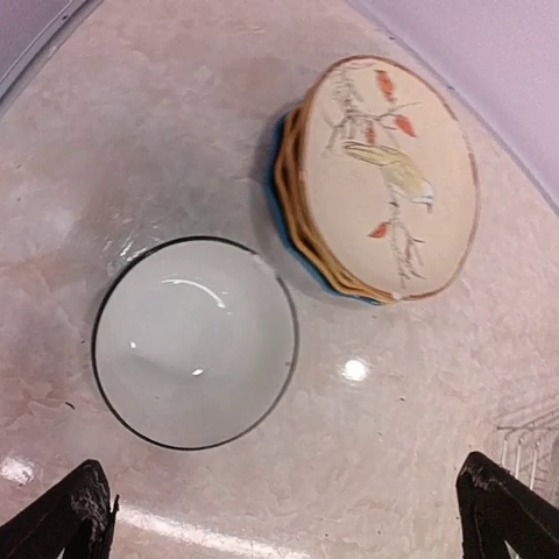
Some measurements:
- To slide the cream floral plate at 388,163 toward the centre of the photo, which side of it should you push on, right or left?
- Right.
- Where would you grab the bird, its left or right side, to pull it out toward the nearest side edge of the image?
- Right.
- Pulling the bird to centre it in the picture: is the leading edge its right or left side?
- Left.
